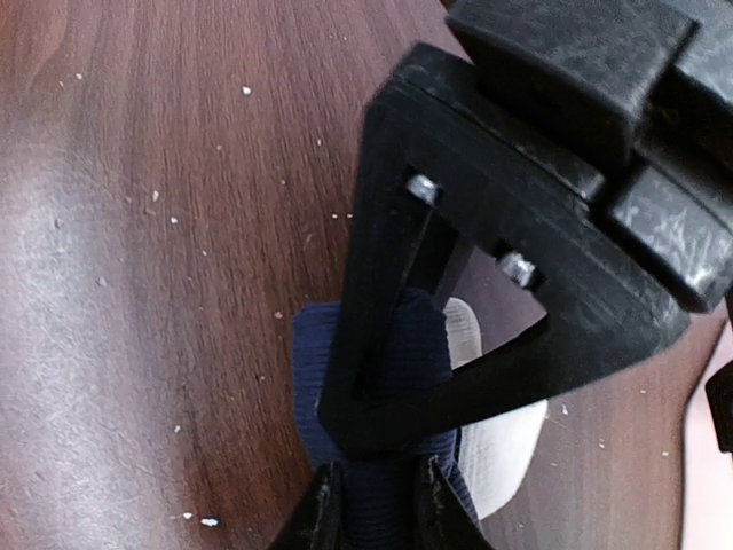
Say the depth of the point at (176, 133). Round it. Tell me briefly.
From the viewpoint of this photo, the point at (176, 133) is 11 cm away.
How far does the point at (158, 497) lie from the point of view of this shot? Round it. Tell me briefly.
The camera sees the point at (158, 497) at a depth of 9 cm.
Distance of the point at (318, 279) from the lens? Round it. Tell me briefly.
Looking through the camera, the point at (318, 279) is about 12 cm away.
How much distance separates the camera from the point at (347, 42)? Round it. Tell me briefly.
The camera is separated from the point at (347, 42) by 14 cm.
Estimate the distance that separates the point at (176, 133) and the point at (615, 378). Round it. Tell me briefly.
The distance of the point at (176, 133) from the point at (615, 378) is about 24 cm.
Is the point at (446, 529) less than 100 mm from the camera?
yes
